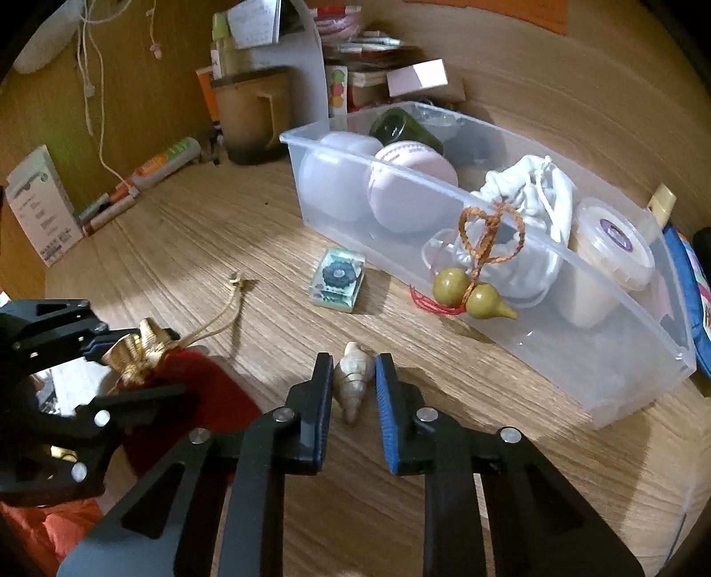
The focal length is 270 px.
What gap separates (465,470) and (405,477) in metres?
0.057

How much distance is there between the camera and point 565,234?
105 mm

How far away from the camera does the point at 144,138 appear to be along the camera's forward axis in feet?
0.849

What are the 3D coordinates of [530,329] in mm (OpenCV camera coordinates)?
(87, 17, 112)

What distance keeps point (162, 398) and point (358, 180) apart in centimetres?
14.0

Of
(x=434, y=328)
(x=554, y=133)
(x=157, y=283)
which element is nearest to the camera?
(x=434, y=328)

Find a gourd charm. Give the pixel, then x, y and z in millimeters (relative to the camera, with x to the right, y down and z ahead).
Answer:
[471, 298], at (53, 1, 113)

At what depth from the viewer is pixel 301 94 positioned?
25.7 centimetres

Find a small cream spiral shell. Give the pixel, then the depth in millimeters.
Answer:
(353, 382), 115 millimeters

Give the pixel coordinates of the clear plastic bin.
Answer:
(556, 355)

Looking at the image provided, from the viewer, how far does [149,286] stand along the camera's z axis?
0.169 m

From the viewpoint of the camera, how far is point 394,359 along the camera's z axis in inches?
5.32

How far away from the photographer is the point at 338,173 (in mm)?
138

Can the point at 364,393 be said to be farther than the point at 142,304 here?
No

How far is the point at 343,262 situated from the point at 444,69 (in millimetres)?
239

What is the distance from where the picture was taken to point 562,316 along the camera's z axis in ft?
0.302

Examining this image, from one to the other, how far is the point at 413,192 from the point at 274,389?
0.370 ft

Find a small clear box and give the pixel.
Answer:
(338,282)

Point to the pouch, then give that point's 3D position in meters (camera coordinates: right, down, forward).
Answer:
(196, 382), at (-0.071, 0.040, 0.107)

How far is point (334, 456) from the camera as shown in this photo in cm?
10.5

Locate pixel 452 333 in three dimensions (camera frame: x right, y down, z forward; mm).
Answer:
(56, 21, 144)

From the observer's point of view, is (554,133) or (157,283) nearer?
(157,283)
